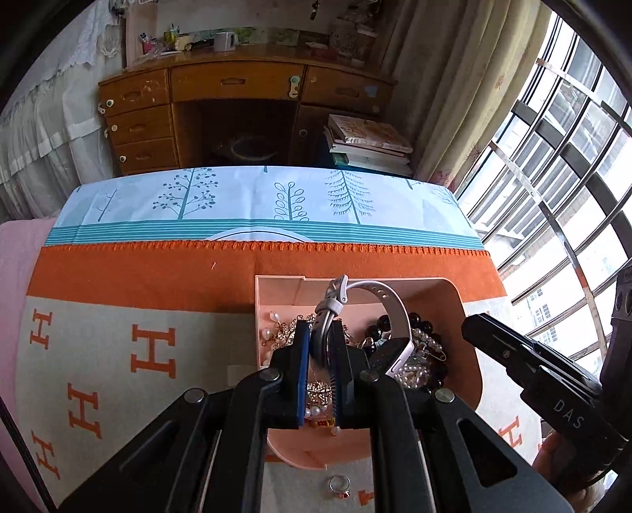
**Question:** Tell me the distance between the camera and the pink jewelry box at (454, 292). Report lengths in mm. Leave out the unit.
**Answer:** 197

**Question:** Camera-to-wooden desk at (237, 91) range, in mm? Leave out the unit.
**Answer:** 671

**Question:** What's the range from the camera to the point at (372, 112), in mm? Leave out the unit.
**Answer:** 793

